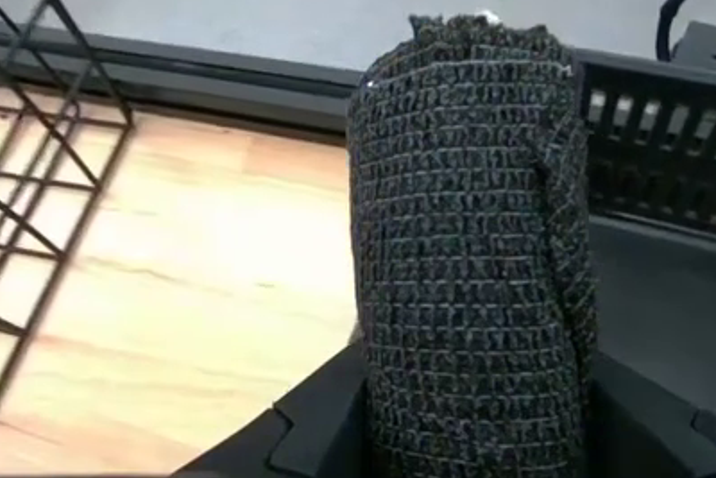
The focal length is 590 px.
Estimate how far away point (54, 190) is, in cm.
22.0
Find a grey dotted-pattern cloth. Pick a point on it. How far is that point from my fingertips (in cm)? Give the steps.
Where the fingertips would meet: pixel (462, 362), depth ≈ 10.9 cm
Grey dotted-pattern cloth: pixel (464, 120), depth ≈ 7.7 cm
Forward = object depth - fingertip depth = 7.7 - 10.9 = -3.2 cm
Right of the fingertips ≈ -0.3 cm
Down from the fingertips ≈ -3.7 cm
Distance = √(forward² + right² + down²) = √((-3.2)² + (-0.3)² + (-3.7)²) = 4.9 cm
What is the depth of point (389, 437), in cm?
7.8
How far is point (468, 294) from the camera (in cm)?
7.4
